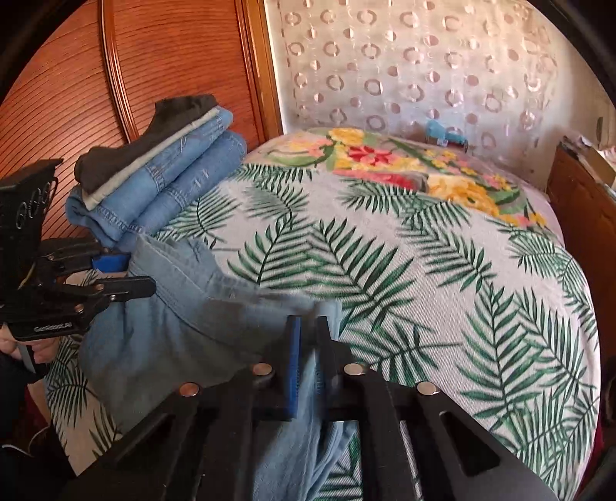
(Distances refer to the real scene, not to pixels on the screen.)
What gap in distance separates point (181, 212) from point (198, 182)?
2.08 inches

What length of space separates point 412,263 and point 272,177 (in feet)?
0.844

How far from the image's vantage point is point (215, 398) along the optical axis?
6.5 centimetres

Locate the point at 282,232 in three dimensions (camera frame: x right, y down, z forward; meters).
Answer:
(-0.023, -0.041, 0.269)

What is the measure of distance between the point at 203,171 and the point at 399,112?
6.008 feet

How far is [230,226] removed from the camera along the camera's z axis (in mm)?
293

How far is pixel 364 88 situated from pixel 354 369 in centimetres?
208.9

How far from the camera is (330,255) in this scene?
237 millimetres

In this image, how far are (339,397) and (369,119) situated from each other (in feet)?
6.940

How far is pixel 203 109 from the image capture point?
31.1cm

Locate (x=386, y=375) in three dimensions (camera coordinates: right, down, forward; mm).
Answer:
(58, 73, 153)

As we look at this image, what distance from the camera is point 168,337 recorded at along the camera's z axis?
0.530 feet

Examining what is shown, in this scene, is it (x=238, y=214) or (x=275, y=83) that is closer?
(x=238, y=214)

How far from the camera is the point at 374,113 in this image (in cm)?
162.5

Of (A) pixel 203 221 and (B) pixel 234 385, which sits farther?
(A) pixel 203 221

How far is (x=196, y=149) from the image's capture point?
1.075 feet

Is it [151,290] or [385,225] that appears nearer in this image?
[151,290]

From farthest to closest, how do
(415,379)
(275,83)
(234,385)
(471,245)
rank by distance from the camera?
(275,83) > (471,245) > (415,379) > (234,385)

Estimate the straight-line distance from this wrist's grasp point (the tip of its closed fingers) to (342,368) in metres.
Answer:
0.049

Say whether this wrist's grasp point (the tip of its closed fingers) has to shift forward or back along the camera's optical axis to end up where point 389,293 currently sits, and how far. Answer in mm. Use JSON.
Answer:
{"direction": "forward", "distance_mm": 69}

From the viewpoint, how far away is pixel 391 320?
7.14 inches

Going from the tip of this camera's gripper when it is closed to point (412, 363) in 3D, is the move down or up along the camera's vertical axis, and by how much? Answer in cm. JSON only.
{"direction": "down", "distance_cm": 3.0}

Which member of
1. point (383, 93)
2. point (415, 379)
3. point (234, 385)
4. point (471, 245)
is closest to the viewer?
point (234, 385)

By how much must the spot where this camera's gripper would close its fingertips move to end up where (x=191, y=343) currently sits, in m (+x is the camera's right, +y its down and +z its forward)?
(-0.085, 0.018, 0.035)

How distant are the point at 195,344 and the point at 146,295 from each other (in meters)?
0.058

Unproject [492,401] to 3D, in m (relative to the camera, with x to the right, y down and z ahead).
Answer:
(0.139, 0.097, 0.120)

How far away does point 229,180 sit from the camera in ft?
1.269
